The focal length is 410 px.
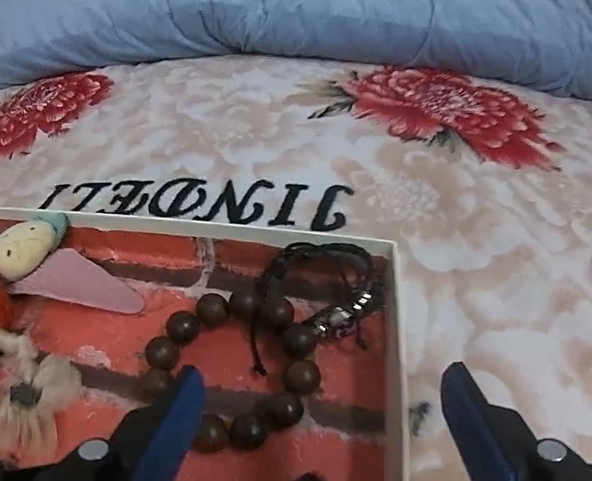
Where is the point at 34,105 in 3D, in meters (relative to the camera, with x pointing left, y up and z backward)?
(0.392, 0.203, -0.502)

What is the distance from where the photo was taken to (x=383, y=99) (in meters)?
0.470

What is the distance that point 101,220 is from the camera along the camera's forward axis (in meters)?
0.266

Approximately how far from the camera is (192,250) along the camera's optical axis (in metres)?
0.269

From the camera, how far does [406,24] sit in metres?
0.515

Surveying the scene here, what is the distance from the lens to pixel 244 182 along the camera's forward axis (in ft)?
1.105

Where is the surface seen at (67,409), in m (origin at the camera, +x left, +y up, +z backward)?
(0.129, -0.092, -0.190)

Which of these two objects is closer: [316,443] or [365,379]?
[316,443]

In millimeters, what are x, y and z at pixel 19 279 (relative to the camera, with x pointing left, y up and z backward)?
(185, -24, -229)

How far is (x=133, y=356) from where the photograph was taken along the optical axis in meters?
0.218

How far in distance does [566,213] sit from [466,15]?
0.367 meters

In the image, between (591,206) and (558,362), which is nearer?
(558,362)

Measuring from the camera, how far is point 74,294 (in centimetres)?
23.4

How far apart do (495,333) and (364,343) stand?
81 millimetres

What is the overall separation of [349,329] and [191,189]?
18.2 cm

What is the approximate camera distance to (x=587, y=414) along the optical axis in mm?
174

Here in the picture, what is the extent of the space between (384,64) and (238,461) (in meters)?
0.555

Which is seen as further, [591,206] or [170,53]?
[170,53]

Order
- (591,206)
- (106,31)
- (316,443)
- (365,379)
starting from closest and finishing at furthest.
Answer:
1. (316,443)
2. (365,379)
3. (591,206)
4. (106,31)

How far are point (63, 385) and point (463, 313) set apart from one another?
0.235 metres

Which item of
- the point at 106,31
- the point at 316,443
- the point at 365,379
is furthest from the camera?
the point at 106,31

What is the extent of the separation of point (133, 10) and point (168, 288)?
0.524 meters

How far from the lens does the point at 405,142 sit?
37.7 centimetres
